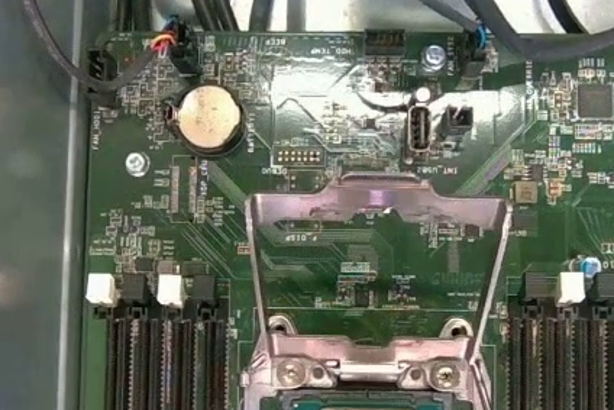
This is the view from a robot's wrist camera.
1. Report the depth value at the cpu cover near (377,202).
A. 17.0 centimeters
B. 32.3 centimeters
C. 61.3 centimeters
A.
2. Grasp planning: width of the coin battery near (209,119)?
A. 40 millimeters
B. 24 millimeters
B.
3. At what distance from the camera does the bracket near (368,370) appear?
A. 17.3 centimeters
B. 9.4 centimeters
A.
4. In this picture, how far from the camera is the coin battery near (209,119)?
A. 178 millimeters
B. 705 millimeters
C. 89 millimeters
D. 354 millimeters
A.
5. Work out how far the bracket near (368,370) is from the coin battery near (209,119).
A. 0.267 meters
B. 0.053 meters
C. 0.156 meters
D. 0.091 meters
D.
